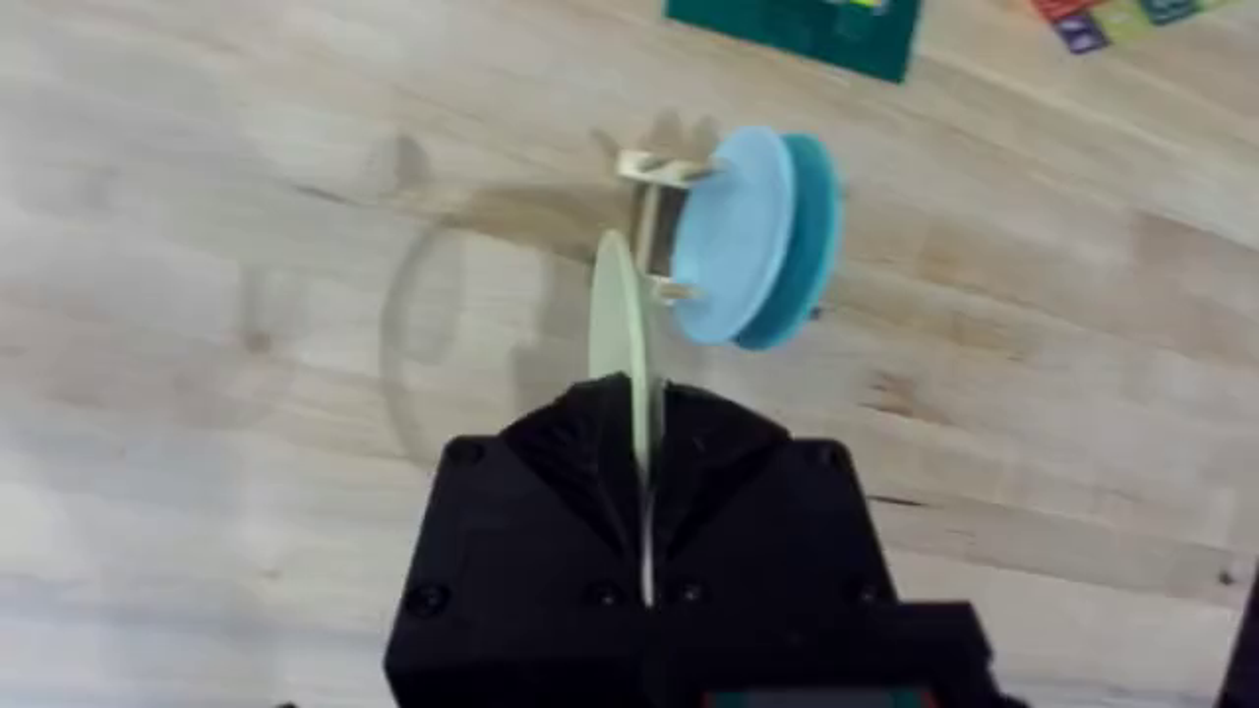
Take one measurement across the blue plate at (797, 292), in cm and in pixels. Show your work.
Actual span ≈ 9.9 cm
Edges: (775, 345), (822, 144)
Apparent span = sqrt((822 - 775)^2 + (345 - 144)^2) = 206 px
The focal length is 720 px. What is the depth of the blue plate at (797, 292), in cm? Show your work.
Distance from the camera = focal length * actual span / apparent span = 720 * 9.9 / 206 = 34.6 cm
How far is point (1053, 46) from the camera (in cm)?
48.0
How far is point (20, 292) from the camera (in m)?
0.358
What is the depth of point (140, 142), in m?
0.365
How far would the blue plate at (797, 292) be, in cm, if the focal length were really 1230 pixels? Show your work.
Distance from the camera = focal length * actual span / apparent span = 1230 * 9.9 / 206 = 59.1 cm
